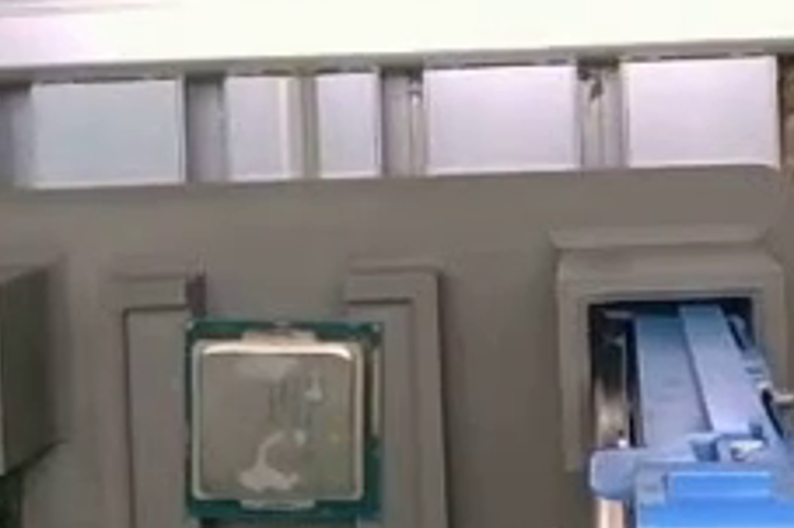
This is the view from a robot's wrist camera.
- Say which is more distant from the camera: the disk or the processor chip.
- The processor chip lies farther out.
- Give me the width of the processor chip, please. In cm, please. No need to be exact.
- Close to 4 centimetres.
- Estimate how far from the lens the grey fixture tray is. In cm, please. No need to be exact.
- Estimated at 27 centimetres.
